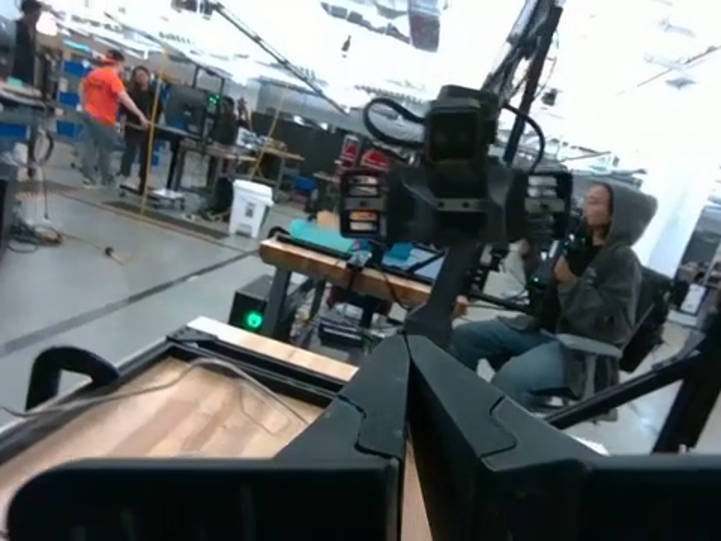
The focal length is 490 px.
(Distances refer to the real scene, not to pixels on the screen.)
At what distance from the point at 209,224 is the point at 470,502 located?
5907 millimetres

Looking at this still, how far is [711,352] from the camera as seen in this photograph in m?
0.63

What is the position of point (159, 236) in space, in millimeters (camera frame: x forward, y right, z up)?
(4887, -2013, 339)

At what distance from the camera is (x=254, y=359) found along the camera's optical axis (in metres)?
0.78

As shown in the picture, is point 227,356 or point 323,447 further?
point 227,356

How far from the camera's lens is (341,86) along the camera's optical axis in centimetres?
532.0

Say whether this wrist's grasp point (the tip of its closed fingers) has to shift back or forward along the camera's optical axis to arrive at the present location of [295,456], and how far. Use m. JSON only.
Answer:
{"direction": "back", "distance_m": 0.053}

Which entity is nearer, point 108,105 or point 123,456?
point 123,456

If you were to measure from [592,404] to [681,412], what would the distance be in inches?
4.56

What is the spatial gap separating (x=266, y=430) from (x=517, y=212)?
1.402ft

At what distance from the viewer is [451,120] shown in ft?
1.29

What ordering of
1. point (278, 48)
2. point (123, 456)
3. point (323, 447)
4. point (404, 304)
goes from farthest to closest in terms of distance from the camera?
1. point (278, 48)
2. point (404, 304)
3. point (123, 456)
4. point (323, 447)

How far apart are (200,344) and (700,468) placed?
80.4cm

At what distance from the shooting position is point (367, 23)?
5.12m

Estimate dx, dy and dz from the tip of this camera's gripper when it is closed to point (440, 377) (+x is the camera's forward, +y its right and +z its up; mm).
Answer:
(-27, 3, 2)

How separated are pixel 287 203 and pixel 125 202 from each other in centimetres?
184.4

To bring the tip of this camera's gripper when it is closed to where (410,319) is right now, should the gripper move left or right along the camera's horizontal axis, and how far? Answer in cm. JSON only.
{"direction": "right", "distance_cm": 6.2}

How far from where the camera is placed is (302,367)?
0.80 metres

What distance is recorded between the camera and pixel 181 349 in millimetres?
746

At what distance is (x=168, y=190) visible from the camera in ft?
18.36

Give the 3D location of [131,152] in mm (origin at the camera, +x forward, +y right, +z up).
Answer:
(5405, -2546, 1310)

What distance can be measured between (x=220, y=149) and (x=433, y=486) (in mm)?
5790

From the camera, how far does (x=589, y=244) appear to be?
80.08 inches

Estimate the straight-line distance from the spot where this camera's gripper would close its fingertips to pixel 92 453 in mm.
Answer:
512

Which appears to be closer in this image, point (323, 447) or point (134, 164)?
point (323, 447)

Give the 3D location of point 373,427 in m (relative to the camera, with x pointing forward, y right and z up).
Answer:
(0.065, 0.002, -0.021)

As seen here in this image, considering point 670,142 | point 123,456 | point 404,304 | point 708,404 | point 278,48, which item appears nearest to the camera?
point 123,456
